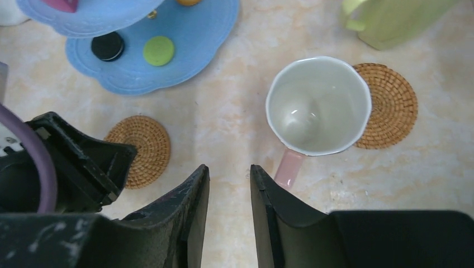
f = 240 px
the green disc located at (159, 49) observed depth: 33.4cm
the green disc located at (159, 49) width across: 4.5cm
